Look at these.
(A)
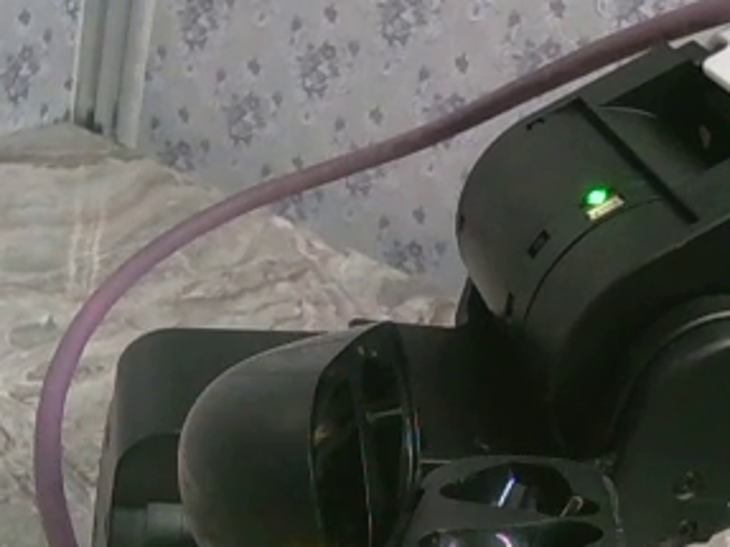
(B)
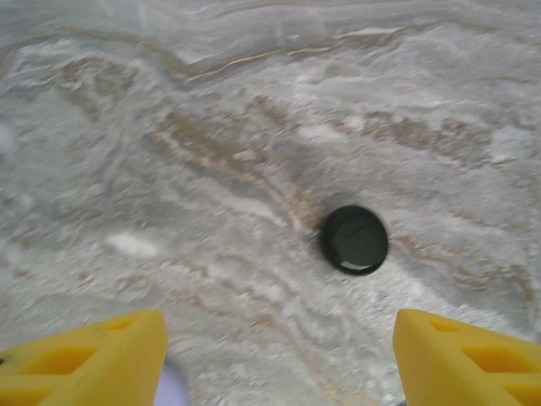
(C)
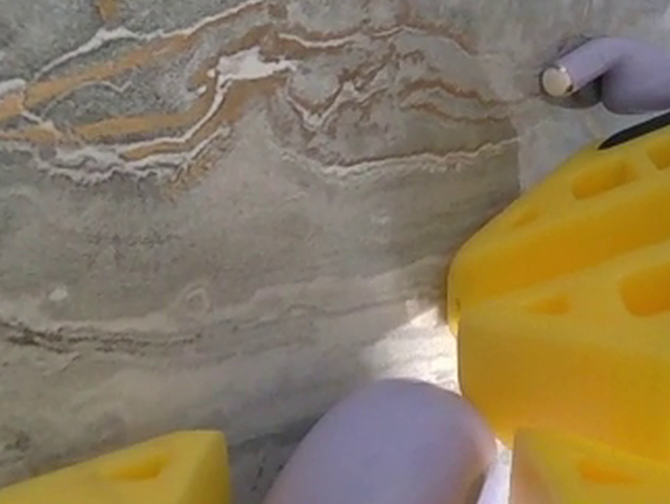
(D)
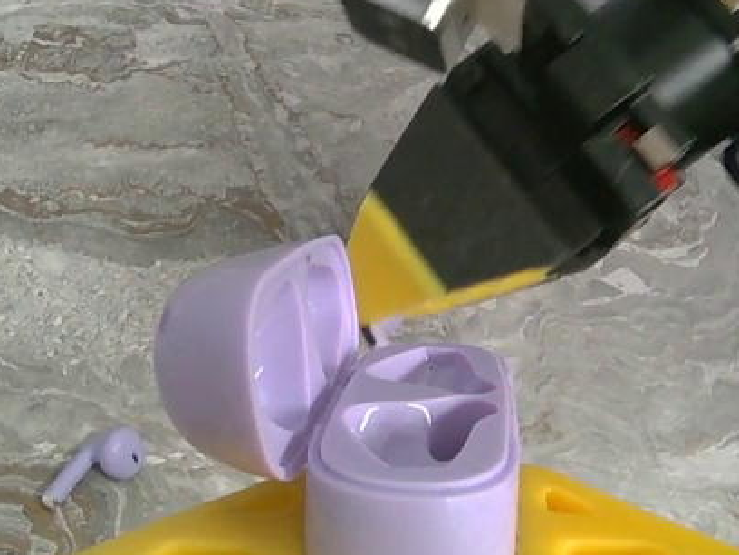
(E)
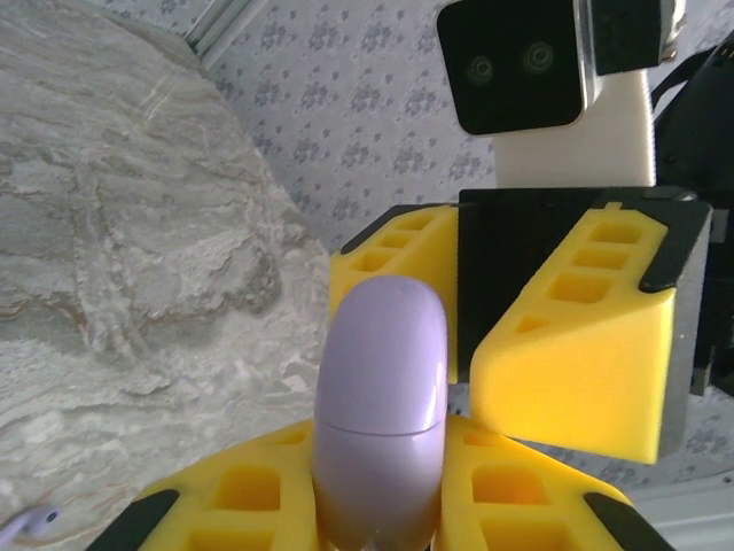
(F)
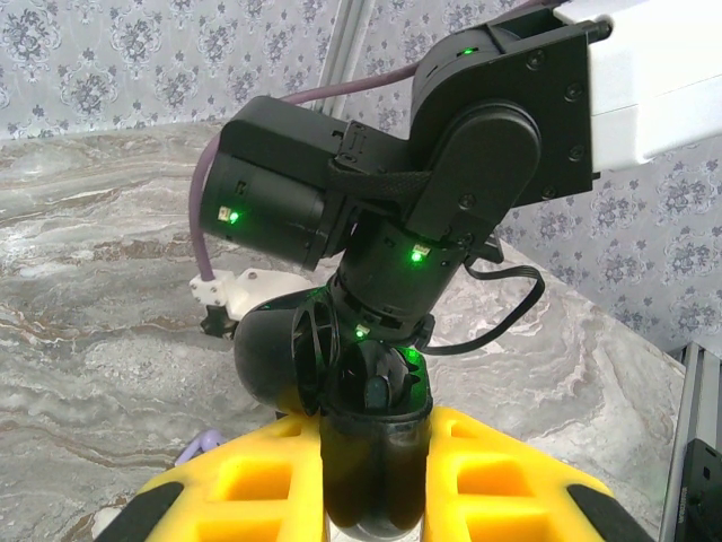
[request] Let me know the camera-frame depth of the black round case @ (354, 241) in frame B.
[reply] 222 millimeters
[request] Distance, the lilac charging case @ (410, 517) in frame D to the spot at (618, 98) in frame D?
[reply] 137 millimeters
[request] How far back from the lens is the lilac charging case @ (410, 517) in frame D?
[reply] 62 millimeters
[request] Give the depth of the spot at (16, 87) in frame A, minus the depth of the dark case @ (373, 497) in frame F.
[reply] 756 millimeters
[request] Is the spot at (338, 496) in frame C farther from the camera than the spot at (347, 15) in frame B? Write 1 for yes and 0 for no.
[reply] 0
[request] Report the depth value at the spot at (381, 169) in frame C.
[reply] 113 millimeters
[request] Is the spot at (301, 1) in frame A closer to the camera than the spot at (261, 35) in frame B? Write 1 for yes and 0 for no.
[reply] 0
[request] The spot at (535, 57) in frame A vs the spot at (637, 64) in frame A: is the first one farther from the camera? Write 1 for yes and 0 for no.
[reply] 1
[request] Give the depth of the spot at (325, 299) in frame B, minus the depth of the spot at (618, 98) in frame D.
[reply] 59 millimeters
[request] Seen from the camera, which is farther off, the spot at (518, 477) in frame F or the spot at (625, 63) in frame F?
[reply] the spot at (625, 63) in frame F
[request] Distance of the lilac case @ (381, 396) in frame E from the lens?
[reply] 62 millimeters
